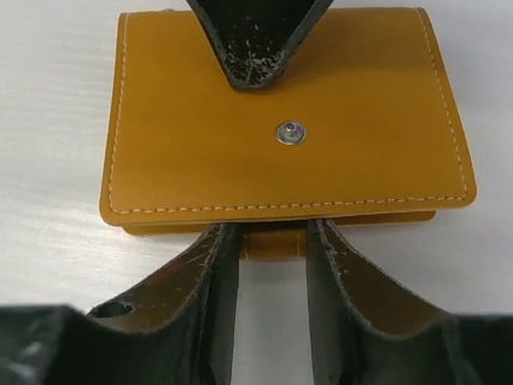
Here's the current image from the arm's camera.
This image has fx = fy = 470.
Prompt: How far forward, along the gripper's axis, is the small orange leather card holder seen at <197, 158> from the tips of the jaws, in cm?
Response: 0.6 cm

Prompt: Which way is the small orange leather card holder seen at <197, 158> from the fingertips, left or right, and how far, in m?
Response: 0.022 m to the left

